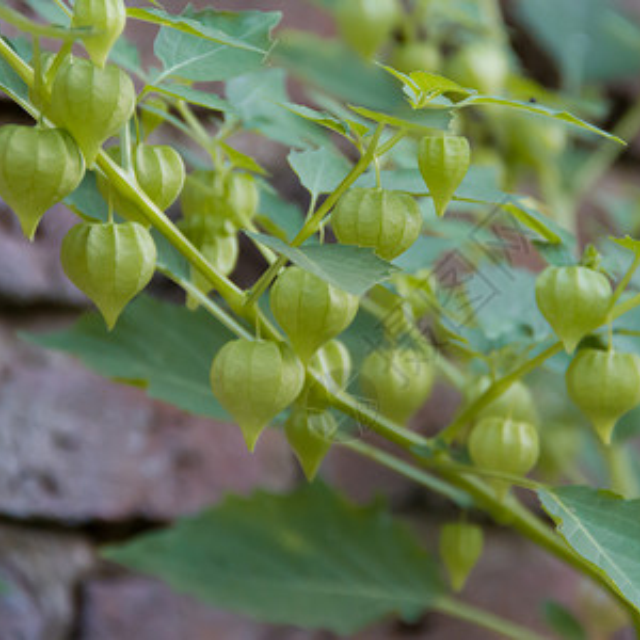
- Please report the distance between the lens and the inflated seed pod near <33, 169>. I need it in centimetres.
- About 46.3 centimetres from the camera.
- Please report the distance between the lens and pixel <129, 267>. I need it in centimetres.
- About 48.5 centimetres from the camera.
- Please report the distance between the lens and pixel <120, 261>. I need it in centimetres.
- About 48.4 centimetres from the camera.
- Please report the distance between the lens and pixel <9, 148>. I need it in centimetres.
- About 46.3 centimetres from the camera.
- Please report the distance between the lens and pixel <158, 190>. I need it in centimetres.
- About 51.0 centimetres from the camera.
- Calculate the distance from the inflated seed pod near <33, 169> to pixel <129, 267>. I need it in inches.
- About 1.6 inches.
